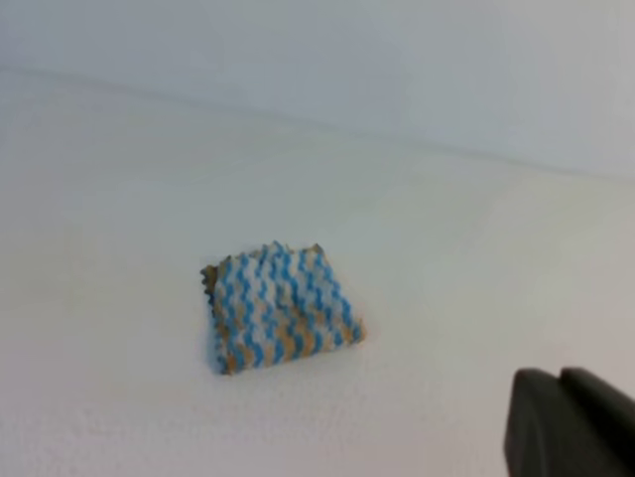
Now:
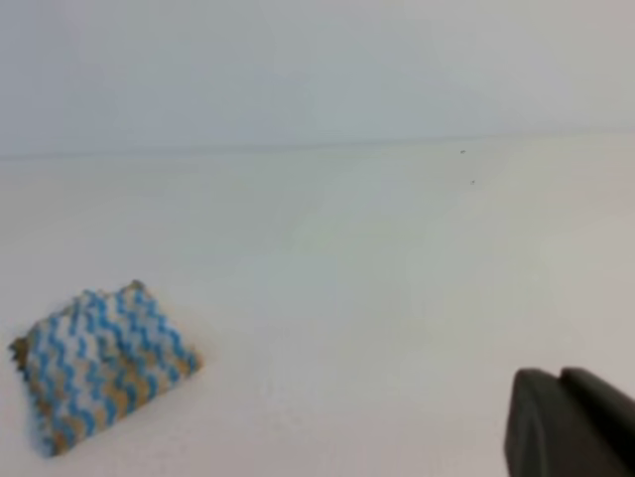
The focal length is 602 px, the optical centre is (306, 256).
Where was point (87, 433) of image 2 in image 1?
[255, 364]
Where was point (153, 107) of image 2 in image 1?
[367, 92]
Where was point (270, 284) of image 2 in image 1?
[439, 284]
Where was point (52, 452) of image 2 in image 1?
[222, 370]
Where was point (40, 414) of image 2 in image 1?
[218, 335]
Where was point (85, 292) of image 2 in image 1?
[275, 243]
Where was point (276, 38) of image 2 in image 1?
[507, 50]
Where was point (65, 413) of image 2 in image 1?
[241, 341]
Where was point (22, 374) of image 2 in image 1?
[208, 296]
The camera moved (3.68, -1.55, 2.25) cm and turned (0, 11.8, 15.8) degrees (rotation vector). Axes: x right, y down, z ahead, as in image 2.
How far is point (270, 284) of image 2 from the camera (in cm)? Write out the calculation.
Match in image 1: (439, 284)
Lens distortion: small
Without the rotation = (439, 284) rotated by (0, -11.8, -15.8) degrees = (317, 264)
Disparity in x = 317 − 270 = 47 px
Pixels from centre = 317 − 306 = 11 px
Depth = (focal length × move right − pixels from centre × move ahead) / disparity = (602 × 3.68 − 11 × 2.25) / 47 = (2215.36 − 24.75) / 47 = 2190.61 / 47 = 46.6 cm
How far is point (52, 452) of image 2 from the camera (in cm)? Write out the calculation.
Match in image 1: (222, 370)
Lens distortion: small
Without the rotation = (222, 370) rotated by (0, -11.8, -15.8) degrees = (128, 412)
Disparity in x = 128 − 52 = 76 px
Pixels from centre = 128 − 306 = -178 px
Depth = (focal length × move right − pixels from centre × move ahead) / disparity = (602 × 3.68 − (-178) × 2.25) / 76 = (2215.36 − (-400.5)) / 76 = 2615.86 / 76 = 34.4 cm
